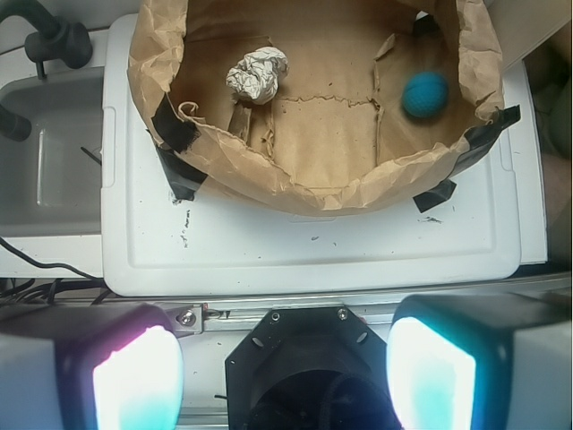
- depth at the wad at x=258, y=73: 25 cm
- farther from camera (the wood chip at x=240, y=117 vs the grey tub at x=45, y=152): the grey tub
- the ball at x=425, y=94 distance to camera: 26 cm
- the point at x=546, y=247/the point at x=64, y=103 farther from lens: the point at x=64, y=103
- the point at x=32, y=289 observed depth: 30 cm
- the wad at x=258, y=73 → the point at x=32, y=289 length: 32 cm
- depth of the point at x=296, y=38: 30 cm
